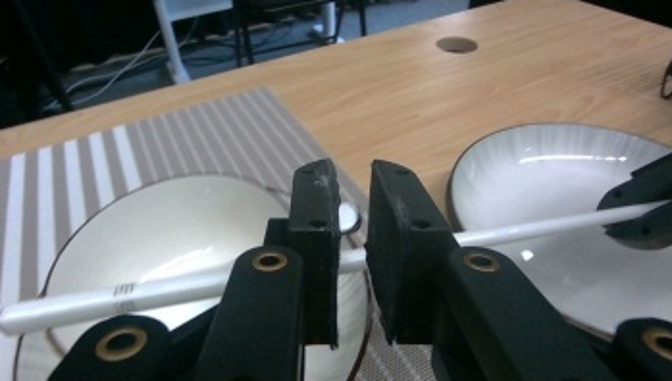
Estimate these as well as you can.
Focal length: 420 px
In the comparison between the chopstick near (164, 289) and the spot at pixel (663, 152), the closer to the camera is the chopstick near (164, 289).
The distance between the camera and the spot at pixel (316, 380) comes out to 21 cm.
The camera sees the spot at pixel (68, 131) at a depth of 40 cm.
